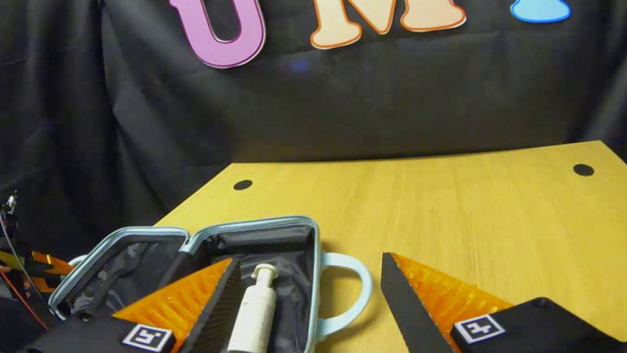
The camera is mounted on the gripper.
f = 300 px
Prompt: Which one is farther, camera-wise: the point at [88, 270] or the point at [440, 86]?
Response: the point at [440, 86]

Prompt: Please tell me the depth of the point at [479, 238] as seen from the camera.
Response: 0.438 m

Prompt: For the point at [441, 135] and the point at [88, 277], how much farther from the camera is the first?
Response: 0.275 m

Prompt: What's the depth to the point at [452, 211]?
Response: 0.523 m

Prompt: What is the true 3D distance from the point at [441, 135] to the point at [88, 277]?
Response: 0.881 m

Prompt: From where this photo was taken, how far away is the point at [407, 193]?
Response: 0.611 m

Prompt: From the point at [440, 86], how far is the point at [88, 270]?
Response: 0.898 m

